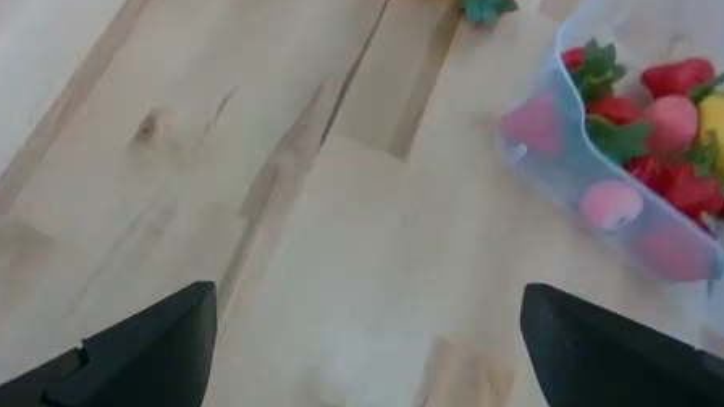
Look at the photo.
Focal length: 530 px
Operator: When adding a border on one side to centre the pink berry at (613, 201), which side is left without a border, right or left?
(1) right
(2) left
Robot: 2
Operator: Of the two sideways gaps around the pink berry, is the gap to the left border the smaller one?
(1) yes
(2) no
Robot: 2
